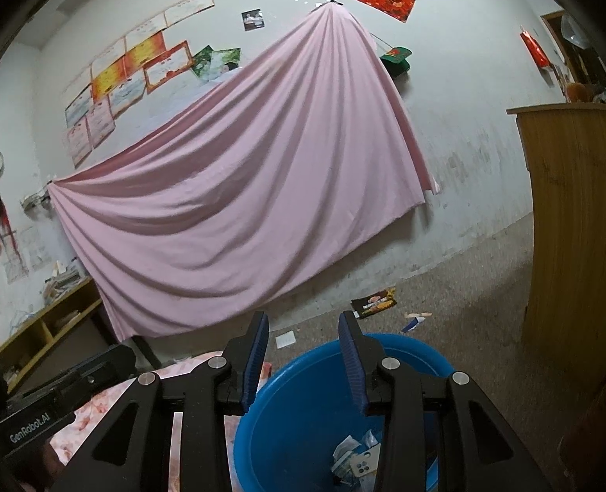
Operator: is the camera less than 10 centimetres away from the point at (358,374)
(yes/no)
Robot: Yes
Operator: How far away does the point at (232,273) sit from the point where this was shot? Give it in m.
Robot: Approx. 1.000 metres
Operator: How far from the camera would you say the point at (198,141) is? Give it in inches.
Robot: Approx. 34.4 inches
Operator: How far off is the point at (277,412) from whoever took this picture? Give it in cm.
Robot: Approx. 27.3 centimetres
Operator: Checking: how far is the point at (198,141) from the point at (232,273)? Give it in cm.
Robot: Approx. 59.0 centimetres
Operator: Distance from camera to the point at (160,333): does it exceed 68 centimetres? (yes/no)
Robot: Yes
